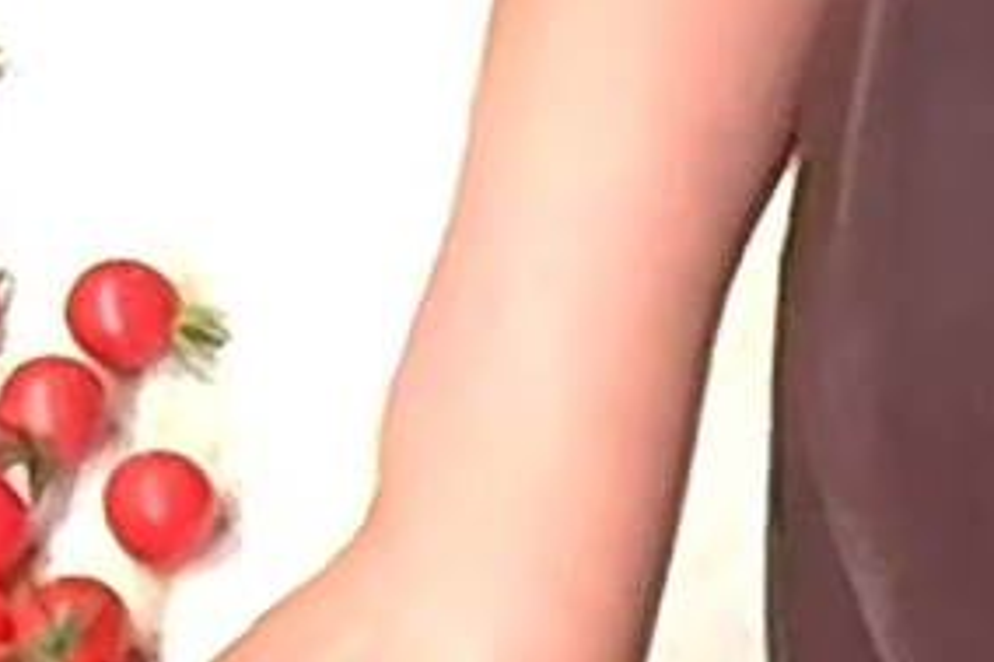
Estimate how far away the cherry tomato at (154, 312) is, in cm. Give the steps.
Endpoints: (63, 319), (222, 319)
True size ≈ 4.1 cm
Apparent size = 222 − 63 = 159 px
Focal length ≈ 2340 px
Depth = focal length × true size ÷ apparent size = 2340 × 4.1 ÷ 159 = 60.3 cm
